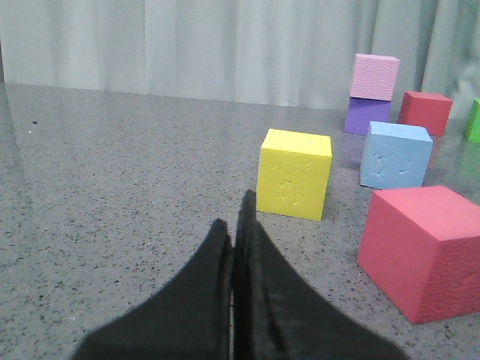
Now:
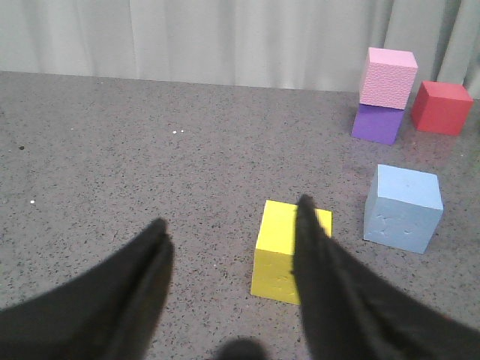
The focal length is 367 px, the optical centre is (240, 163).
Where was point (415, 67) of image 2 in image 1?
[397, 60]
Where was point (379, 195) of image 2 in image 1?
[373, 133]
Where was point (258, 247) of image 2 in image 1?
[263, 146]
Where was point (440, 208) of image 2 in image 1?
[430, 140]
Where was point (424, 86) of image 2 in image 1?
[408, 94]
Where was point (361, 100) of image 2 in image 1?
[351, 94]
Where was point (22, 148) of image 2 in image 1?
[35, 123]
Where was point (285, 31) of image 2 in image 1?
[281, 53]
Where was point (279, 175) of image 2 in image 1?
hidden
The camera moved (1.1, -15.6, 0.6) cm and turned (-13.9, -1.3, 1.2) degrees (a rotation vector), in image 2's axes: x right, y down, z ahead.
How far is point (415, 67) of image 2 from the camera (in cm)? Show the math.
Match in image 1: (397, 60)
Lens distortion: small
With the camera's turn undone = (397, 60) rotated by (13.9, 1.3, -1.2) degrees = (421, -51)
Shift in y = -51 − 67 = -118 px
Pixels from centre = -51 − 163 = -214 px
Depth = (focal length × move down − pixels from centre × move ahead) / shift = (367 × (-15.6) − (-214) × 0.6) / (-118) = (-5725.2 − (-128.4)) / (-118) = -5596.8 / (-118) = 47.4 cm
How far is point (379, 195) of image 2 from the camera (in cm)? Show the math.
Match in image 1: (373, 133)
Lens distortion: small
With the camera's turn undone = (373, 133) rotated by (13.9, 1.3, -1.2) degrees = (388, 36)
Shift in y = 36 − 195 = -159 px
Pixels from centre = 36 − 163 = -127 px
Depth = (focal length × move down − pixels from centre × move ahead) / shift = (367 × (-15.6) − (-127) × 0.6) / (-159) = (-5725.2 − (-76.2)) / (-159) = -5649 / (-159) = 35.5 cm
